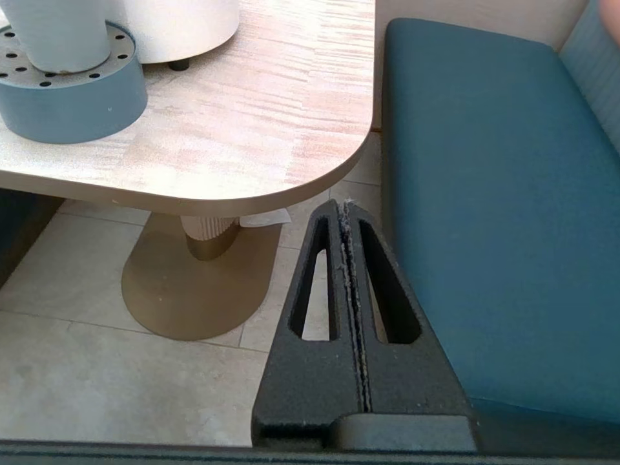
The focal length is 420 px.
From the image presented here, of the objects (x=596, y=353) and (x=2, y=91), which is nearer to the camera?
(x=2, y=91)

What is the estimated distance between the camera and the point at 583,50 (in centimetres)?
118.2

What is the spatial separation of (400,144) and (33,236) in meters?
0.970

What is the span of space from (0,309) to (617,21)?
5.340ft

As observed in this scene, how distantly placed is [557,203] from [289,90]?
2.167ft

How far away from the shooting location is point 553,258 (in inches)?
28.80

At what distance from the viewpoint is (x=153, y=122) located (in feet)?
1.177

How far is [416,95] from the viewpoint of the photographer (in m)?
1.028

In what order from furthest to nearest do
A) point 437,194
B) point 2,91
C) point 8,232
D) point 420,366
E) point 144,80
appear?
point 8,232 > point 437,194 > point 144,80 > point 2,91 > point 420,366

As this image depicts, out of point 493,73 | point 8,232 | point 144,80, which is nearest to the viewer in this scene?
point 144,80

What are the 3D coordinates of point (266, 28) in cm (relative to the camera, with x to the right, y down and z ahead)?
(-5.3, -24.5, 49.7)

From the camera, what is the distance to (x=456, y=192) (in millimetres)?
814

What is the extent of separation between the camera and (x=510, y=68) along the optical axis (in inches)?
45.75

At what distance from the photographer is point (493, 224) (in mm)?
769

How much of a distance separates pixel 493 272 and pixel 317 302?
516 millimetres

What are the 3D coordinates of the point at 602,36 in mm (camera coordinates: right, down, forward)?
(776, -521, 1110)

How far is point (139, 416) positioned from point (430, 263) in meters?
0.678

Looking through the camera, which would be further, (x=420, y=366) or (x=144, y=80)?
(x=144, y=80)

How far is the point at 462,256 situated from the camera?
712mm

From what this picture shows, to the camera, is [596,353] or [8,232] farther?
[8,232]

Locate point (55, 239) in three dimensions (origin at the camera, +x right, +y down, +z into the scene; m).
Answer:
(-0.704, 0.019, 1.125)

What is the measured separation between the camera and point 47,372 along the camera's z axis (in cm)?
90.3

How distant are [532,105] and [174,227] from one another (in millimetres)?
1003
